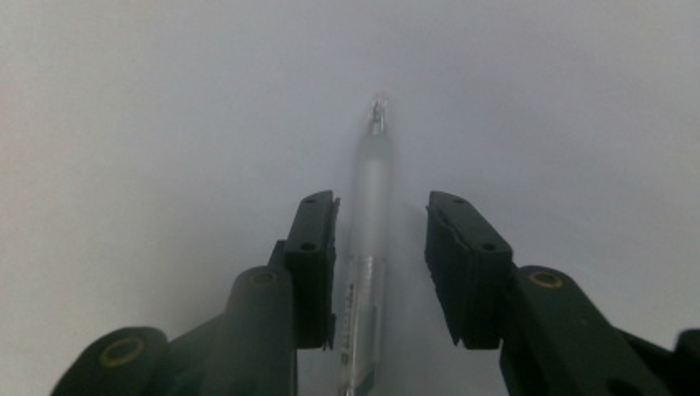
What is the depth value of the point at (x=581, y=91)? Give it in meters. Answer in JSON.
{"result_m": 0.127}
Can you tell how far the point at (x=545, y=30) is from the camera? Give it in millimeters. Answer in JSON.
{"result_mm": 132}
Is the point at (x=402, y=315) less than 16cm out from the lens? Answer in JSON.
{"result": true}
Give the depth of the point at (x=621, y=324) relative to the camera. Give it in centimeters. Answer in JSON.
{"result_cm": 11.3}
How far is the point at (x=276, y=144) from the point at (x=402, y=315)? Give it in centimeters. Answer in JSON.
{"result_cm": 7.0}
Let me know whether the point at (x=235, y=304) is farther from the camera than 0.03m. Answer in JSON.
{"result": true}
